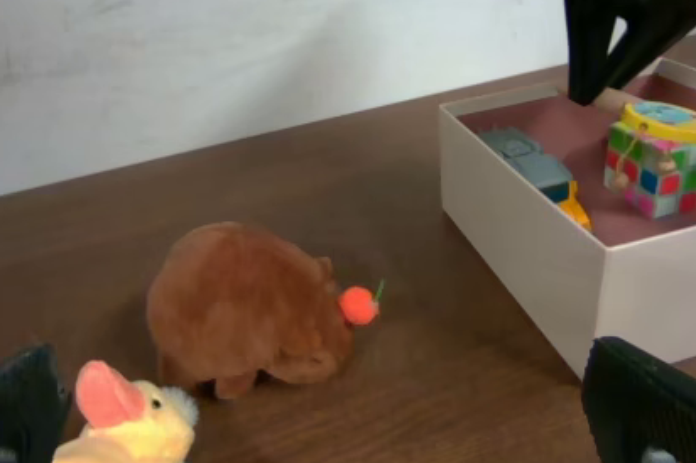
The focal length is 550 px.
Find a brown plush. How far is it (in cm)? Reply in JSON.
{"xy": [244, 294], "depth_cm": 28.4}
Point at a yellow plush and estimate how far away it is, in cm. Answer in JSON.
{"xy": [134, 441], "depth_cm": 24.1}
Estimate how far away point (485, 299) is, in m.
0.354
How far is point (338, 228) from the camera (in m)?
0.446
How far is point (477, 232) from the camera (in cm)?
38.5
